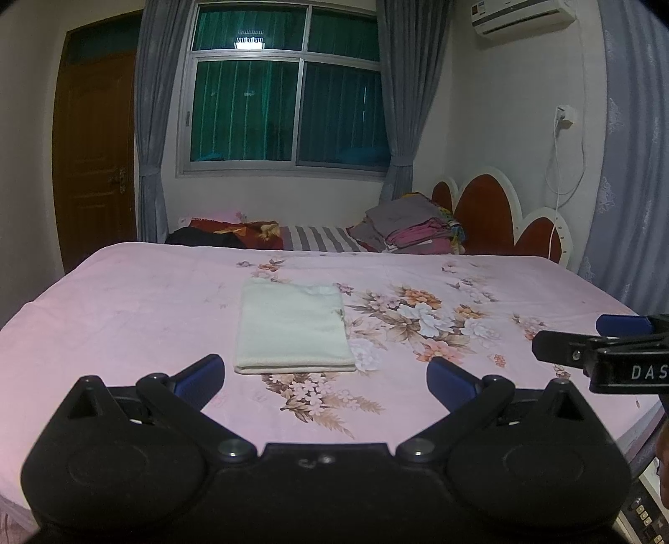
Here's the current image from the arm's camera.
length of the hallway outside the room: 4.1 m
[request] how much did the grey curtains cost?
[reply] i can't tell what the curtains cost from a photo.
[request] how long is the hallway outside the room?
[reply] 4.1 m
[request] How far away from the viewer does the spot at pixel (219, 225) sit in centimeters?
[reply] 177 centimetres
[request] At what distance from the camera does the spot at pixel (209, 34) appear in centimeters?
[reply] 164 centimetres
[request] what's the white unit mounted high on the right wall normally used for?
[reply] cooling or heating the room
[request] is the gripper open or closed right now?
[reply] it's open
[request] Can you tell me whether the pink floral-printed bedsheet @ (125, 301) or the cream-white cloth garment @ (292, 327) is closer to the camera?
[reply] The cream-white cloth garment
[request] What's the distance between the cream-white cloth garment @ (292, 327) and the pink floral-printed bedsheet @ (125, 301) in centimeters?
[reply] 37 centimetres
